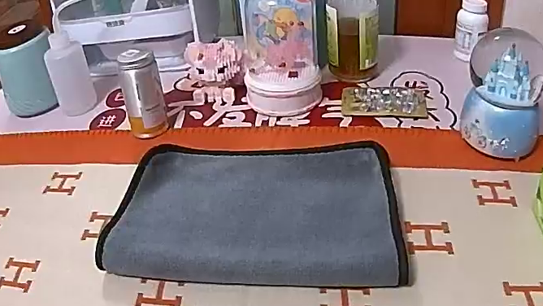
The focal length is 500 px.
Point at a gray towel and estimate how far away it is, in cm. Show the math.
Location: (255, 225)
Edge pixels: (110, 220), (401, 214)
Apparent span = sqrt((401 - 110)**2 + (220 - 214)**2) = 291 px
True span ~ 30.3 cm
Depth = focal length * true span / apparent span = 500 * 30.3 / 291 = 52.1 cm
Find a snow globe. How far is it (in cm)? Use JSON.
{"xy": [507, 102], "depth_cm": 53.1}
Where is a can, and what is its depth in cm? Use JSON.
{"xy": [143, 94], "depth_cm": 60.5}
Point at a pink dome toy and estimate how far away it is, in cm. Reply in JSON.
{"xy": [285, 50], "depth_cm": 64.0}
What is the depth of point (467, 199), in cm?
52.8
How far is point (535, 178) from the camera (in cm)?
54.9
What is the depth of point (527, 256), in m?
0.467
